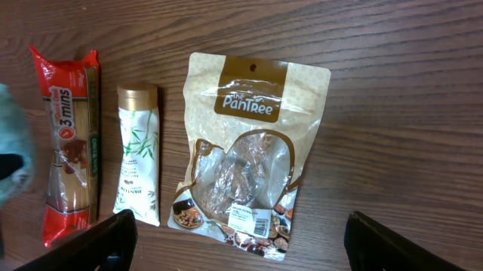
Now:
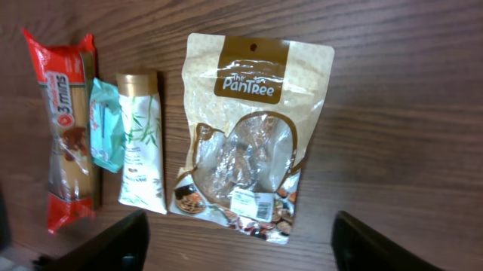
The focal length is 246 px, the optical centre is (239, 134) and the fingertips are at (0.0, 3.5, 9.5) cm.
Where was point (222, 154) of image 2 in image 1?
[220, 170]
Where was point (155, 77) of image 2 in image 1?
[155, 93]
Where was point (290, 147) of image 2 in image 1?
[287, 165]
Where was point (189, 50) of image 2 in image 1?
[191, 69]
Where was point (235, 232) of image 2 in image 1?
[233, 248]
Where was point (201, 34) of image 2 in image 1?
[202, 53]
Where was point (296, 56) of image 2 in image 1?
[294, 77]
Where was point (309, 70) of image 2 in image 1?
[306, 90]
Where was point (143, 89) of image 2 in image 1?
[143, 103]
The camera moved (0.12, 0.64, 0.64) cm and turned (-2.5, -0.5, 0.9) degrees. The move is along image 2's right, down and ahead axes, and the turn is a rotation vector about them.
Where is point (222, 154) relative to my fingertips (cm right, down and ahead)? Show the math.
Same point in image 1: (220, 170)
Lens distortion: small
Corrected for the turn = (220, 170) rotated by (2.5, 0.5, -0.9) degrees = (223, 159)
Disparity in y = 159 - 154 = 5 px, too small to triangulate
Depth ≈ 28.8 cm
Right of the camera = (x - centre x) * depth / focal length = (222 - 239) * 28.8 / 246 = -2.0 cm
Down from the camera = (y - centre y) * depth / focal length = (154 - 134) * 28.8 / 246 = 2.3 cm
From the fingertips = (right, down, depth) - fingertips = (-2.0, 2.3, 28.8) - (0.0, 3.5, 9.5) = (-2.0, -1.2, 19.3) cm
If I closed now, would that point be between the fingertips? no
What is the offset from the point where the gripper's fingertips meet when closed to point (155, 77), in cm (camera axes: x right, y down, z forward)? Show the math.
Same point in image 1: (155, 93)
Lens distortion: small
Corrected for the turn = (155, 93) rotated by (2.5, 0.5, -0.9) degrees = (156, 83)
Disparity in y = 83 - 77 = 6 px, too small to triangulate
Depth ≈ 30.1 cm
Right of the camera = (x - centre x) * depth / focal length = (155 - 239) * 30.1 / 246 = -10.3 cm
Down from the camera = (y - centre y) * depth / focal length = (77 - 134) * 30.1 / 246 = -7.0 cm
From the fingertips = (right, down, depth) - fingertips = (-10.3, -7.0, 30.1) - (0.0, 3.5, 9.5) = (-10.3, -10.5, 20.6) cm
If I closed now, would that point be between the fingertips? no
